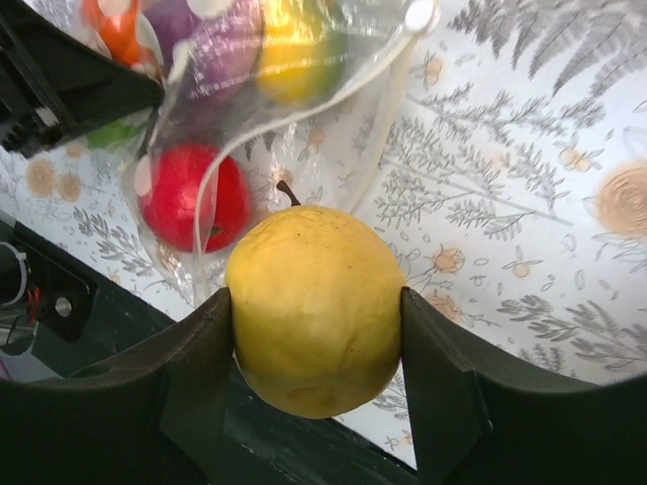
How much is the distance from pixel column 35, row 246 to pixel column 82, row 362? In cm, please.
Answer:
13.0 cm
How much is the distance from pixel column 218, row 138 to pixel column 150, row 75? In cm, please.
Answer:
6.9 cm
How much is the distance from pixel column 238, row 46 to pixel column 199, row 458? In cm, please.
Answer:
21.0 cm
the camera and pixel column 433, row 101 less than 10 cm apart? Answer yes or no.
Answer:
no
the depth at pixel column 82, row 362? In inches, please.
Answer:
15.7 in
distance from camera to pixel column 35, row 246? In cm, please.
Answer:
40.9 cm
